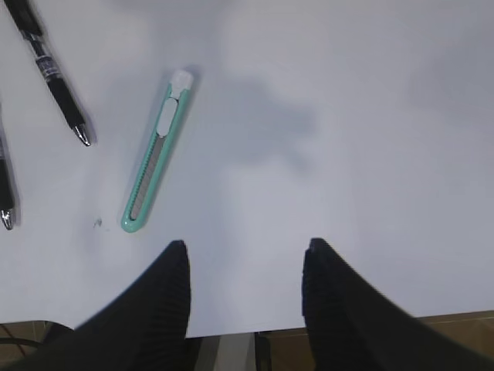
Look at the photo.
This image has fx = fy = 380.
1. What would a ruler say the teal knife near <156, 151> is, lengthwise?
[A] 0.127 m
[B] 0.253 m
A
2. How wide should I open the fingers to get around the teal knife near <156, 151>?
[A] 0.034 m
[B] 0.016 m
B
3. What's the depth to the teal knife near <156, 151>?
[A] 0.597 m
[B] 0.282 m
B
